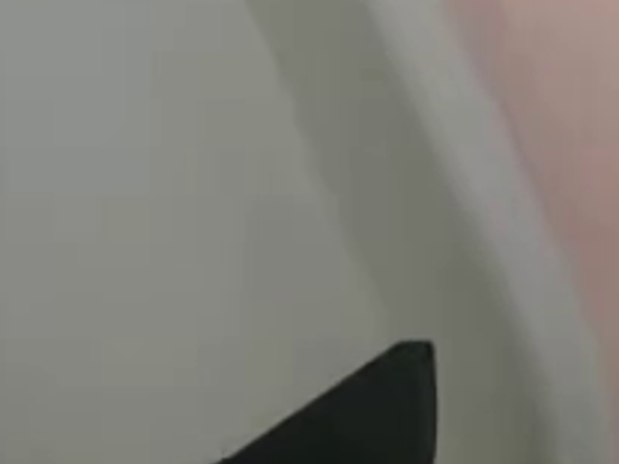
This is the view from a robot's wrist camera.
**Report the point-to-point distance between point 554,190 and point 420,43.
Options: 2.5in | 1.2in**
1.2in

**Please tell me the depth of point 70,258 as seen from the camera.
Options: 3.1in | 5.8in**
5.8in

**Is point 159,184 nearer than 9in to the camera or not?
Options: Yes | No**
Yes

**Quick one: depth of point 360,145?
Options: 8.8in | 19.3in | 5.9in | 13.0in**
5.9in

**Tell me the distance from the camera to point 13,40.
Options: 3.0in | 6.0in**
6.0in

